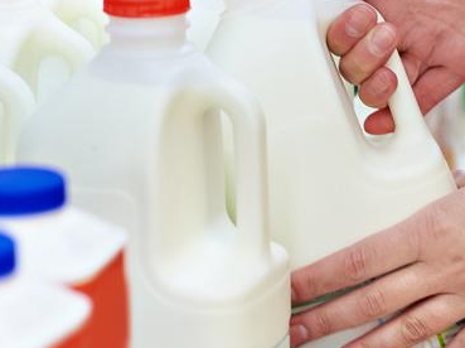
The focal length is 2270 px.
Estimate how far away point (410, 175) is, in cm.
118.6
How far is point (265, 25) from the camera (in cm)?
115.3
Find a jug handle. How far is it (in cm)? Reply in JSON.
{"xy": [243, 155], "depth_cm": 105.4}
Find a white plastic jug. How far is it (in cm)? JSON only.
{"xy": [344, 211], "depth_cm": 117.1}
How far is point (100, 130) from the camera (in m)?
1.027
